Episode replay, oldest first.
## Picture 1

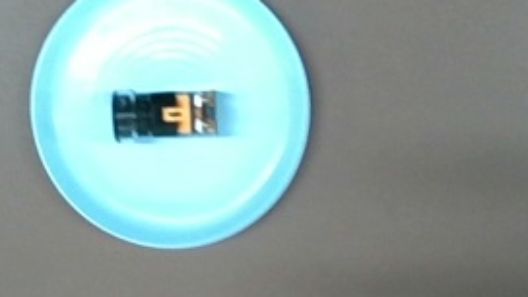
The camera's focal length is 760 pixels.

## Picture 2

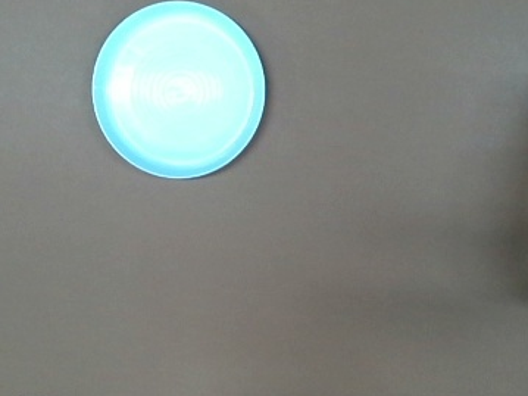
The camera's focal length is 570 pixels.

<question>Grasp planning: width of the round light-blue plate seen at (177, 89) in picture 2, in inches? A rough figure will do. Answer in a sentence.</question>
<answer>The width of the round light-blue plate seen at (177, 89) in picture 2 is 7 inches.</answer>
